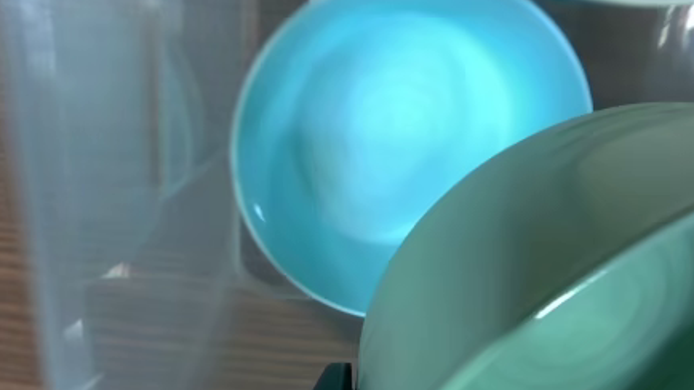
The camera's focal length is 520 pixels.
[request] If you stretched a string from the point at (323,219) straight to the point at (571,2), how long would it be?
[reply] Just about 136 mm.
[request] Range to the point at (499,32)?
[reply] It's 195 mm away.
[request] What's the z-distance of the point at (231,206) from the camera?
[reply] 234 mm or so.
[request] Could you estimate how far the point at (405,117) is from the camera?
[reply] 212 mm, roughly.
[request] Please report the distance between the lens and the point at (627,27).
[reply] Roughly 214 mm.
